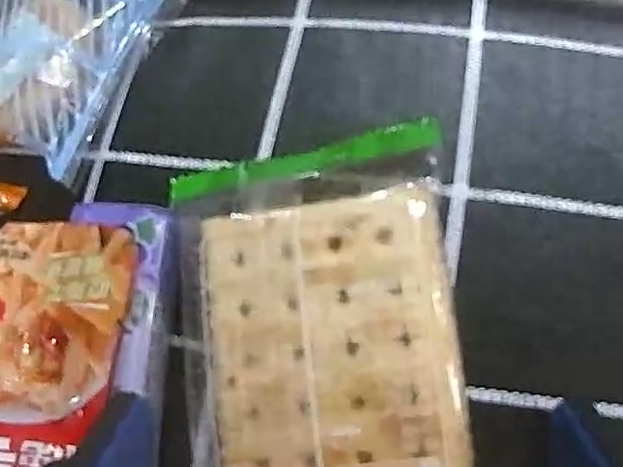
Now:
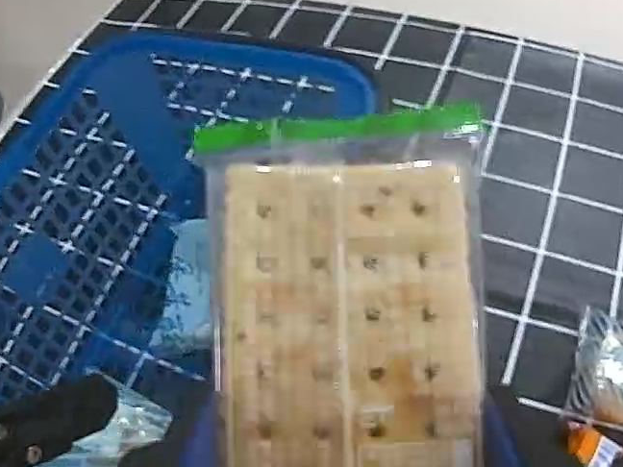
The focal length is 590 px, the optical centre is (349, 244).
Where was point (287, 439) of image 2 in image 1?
moved
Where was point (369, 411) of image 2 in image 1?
moved
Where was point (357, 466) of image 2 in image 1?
moved
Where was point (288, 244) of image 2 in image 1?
moved
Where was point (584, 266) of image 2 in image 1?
out of view
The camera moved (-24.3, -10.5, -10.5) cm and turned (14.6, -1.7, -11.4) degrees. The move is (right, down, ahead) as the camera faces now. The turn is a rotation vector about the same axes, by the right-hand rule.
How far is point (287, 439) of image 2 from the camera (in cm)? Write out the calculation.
In image 1: it moved, so can't triangulate
Depth ≈ 10.8 cm
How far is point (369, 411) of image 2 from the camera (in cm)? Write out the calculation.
In image 1: it moved, so can't triangulate
Depth ≈ 10.9 cm
